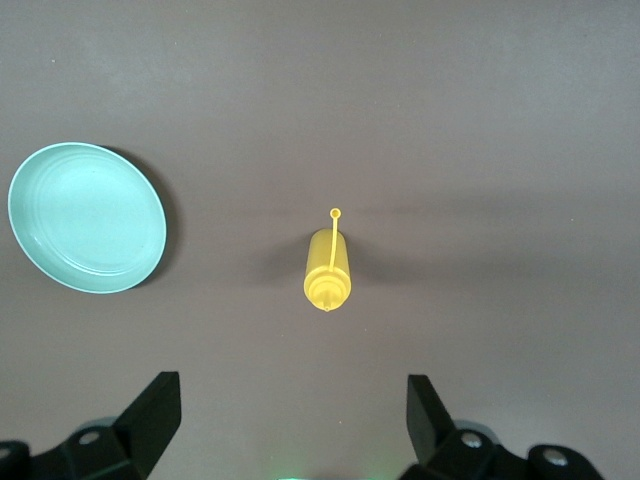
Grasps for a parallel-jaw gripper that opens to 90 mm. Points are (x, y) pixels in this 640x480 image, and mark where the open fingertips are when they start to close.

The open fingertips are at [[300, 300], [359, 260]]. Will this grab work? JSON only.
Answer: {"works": true}

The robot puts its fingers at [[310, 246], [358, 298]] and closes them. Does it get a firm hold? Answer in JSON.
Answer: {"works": true}

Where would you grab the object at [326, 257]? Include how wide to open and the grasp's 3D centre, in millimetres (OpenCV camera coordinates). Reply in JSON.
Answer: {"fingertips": [[294, 277], [359, 276]], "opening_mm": 67, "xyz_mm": [5, 36, 400]}

